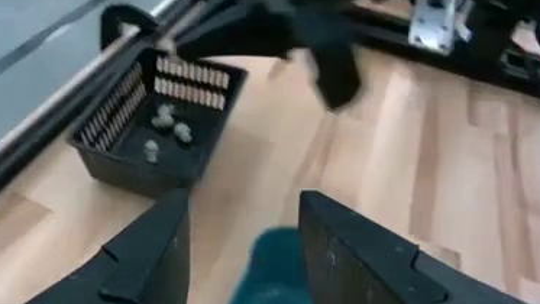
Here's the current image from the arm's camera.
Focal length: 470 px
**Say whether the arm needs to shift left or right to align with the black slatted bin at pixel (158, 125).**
Left

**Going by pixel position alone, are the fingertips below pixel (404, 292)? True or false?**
False

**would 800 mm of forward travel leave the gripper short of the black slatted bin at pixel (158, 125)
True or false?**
False

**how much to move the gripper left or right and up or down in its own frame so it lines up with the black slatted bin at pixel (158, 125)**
55 mm to the left, 95 mm down

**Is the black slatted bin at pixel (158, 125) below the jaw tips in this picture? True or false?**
False

